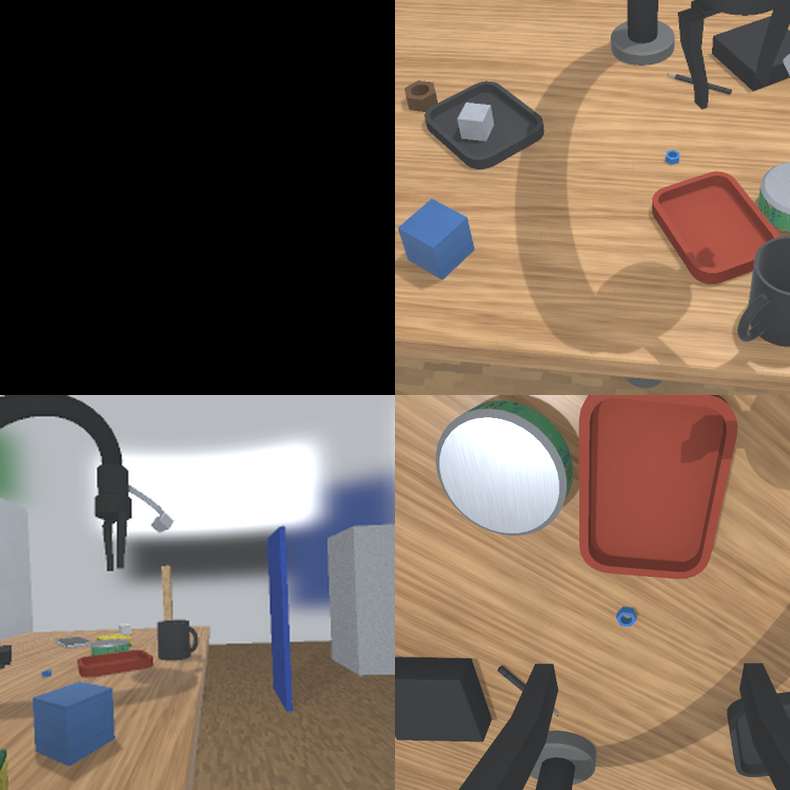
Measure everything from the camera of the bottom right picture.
- Are your fingers closer to the can or the pen?
1) the can
2) the pen
- 1) the can
- Side offset from my fingertips to the box near (x=432, y=699)?
1) left 8.4 in
2) right 8.4 in
- 1) left 8.4 in
- How far must the end effector move forward until its tips are level with the box near (x=432, y=699)?
1) 3.1 in
2) 1.4 in
3) 0.7 in
4) 6.7 in
- 4) 6.7 in
- From the fingertips, how far forward (along the gripper axis) is the tray near (x=653, y=482)?
1) 4.0 in
2) 14.4 in
3) 27.6 in
4) 7.6 in
- 4) 7.6 in
